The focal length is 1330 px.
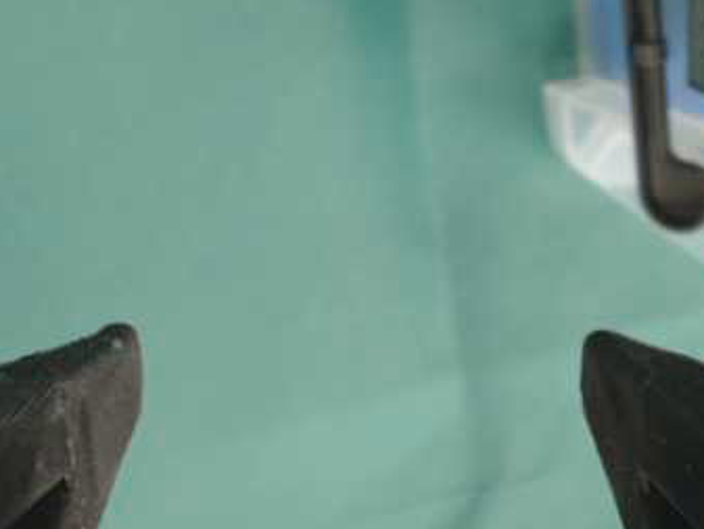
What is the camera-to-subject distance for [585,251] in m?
0.45

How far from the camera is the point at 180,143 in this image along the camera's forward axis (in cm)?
40.4

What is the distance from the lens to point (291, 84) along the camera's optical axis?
408 millimetres

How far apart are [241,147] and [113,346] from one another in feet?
0.84

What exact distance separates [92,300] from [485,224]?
13.0cm

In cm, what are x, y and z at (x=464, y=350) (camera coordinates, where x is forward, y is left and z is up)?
(45.3, -3.8, -2.9)

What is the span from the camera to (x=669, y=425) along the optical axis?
0.420 feet

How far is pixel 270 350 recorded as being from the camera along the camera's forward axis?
0.43 metres

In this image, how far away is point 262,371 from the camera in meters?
0.43

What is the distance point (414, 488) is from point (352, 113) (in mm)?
136

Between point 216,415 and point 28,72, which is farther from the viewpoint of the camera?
point 216,415

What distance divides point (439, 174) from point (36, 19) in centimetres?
13.4

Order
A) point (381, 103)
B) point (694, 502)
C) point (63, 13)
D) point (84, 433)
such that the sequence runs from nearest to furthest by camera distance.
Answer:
point (694, 502), point (84, 433), point (63, 13), point (381, 103)

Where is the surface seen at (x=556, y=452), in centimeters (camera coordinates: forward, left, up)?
(47.6, -7.3, -6.7)

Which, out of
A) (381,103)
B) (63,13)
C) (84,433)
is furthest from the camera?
(381,103)

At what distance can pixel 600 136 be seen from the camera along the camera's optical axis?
0.41 meters

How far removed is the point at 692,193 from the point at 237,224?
14.7 centimetres

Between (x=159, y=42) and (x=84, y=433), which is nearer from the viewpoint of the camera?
(x=84, y=433)

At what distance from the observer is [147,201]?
0.41m

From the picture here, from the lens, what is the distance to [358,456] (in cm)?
45.5

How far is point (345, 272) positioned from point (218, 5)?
0.10 metres

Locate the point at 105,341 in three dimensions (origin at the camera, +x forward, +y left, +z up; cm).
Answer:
(15.5, 2.9, -0.9)
